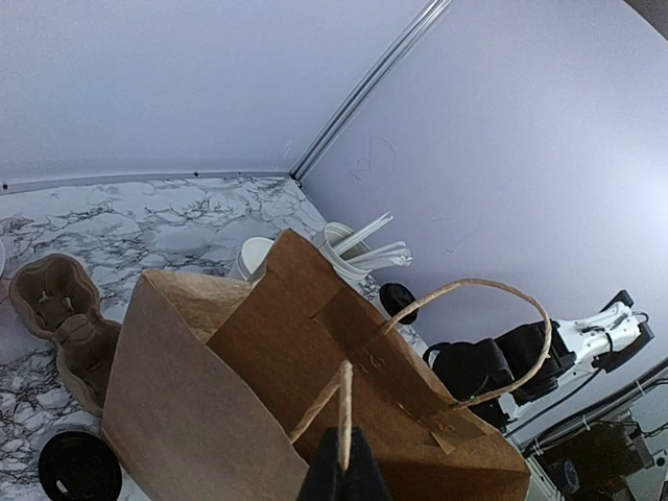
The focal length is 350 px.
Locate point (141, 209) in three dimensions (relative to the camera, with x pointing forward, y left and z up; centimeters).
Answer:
(54.4, 34.7, 8.4)

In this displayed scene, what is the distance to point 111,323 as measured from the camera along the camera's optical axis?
353 mm

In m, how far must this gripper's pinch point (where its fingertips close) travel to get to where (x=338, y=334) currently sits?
0.131

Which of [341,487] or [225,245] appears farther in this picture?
[225,245]

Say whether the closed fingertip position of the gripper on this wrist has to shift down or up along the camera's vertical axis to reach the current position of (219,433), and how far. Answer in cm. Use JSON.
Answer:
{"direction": "down", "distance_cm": 3.7}

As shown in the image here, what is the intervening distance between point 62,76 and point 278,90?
1.445 feet

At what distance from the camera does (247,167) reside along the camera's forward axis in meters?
0.848

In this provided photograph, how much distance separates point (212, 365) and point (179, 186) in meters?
0.584

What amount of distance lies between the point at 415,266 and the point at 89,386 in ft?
2.462

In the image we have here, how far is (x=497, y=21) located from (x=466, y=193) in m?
0.436

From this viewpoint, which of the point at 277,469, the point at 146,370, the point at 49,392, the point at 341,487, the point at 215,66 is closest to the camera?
the point at 341,487

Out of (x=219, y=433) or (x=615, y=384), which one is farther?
(x=615, y=384)

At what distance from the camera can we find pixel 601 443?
2.069 m

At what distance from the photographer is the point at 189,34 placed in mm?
442

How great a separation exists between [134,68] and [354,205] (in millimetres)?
646

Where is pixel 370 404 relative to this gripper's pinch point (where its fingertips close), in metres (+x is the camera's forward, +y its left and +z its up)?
(0.137, -0.019, -0.049)

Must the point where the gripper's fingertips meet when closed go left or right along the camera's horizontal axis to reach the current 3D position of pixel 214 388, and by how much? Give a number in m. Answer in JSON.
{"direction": "left", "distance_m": 0.063}

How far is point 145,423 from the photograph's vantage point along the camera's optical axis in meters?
0.200

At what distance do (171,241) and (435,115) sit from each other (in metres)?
0.646

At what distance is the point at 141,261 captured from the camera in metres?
0.481

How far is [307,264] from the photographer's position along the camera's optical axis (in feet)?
0.722

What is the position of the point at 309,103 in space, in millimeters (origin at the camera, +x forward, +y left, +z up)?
(789, 74, 367)

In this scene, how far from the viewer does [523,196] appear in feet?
2.320

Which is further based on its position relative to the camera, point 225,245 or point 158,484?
point 225,245

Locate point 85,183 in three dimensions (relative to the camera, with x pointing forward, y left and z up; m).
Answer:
(0.491, 0.442, 0.128)

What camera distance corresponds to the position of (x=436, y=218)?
2.713 feet

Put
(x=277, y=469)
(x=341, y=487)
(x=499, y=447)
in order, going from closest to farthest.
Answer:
1. (x=341, y=487)
2. (x=277, y=469)
3. (x=499, y=447)
